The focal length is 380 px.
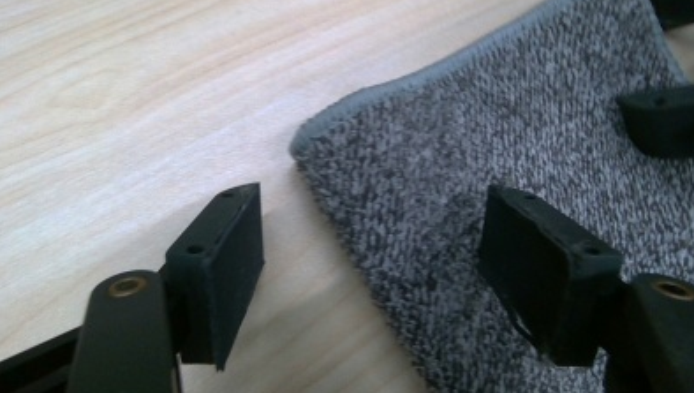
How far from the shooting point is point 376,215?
0.333 feet

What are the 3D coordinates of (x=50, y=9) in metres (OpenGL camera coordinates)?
(-0.095, 0.060, -0.119)

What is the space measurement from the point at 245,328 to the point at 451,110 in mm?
81

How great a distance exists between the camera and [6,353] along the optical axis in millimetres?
94

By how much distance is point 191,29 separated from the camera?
0.124m

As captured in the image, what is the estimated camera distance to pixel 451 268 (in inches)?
3.76

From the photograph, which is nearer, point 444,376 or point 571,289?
point 571,289

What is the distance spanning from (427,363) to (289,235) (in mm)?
51

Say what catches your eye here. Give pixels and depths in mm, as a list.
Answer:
- towel [532,157]: 111 mm

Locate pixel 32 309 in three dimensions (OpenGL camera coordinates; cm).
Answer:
(-8.1, -2.9, -9.7)

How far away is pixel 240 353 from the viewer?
10.1 centimetres

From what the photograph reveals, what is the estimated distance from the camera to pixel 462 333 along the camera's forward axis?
0.299 ft

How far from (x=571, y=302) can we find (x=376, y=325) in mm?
55

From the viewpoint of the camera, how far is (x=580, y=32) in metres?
0.129

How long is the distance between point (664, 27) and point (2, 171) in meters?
0.231

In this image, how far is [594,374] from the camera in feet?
0.305

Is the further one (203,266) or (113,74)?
(113,74)
